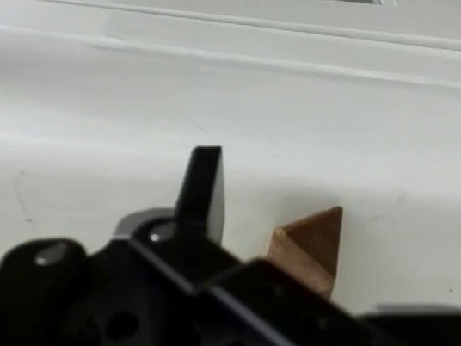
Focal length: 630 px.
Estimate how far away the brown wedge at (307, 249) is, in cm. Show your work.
Real size ≈ 2.2 cm
Opposite edges: (268, 245), (338, 253)
Size in pixels = √((338 − 268)² + (253 − 245)²) = 70 px
Depth = focal length × real size / size in pixels = 630 × 2.2 / 70 = 19.8 cm
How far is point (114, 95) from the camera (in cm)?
23.4
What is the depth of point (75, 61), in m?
0.26
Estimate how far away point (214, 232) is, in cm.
13.4
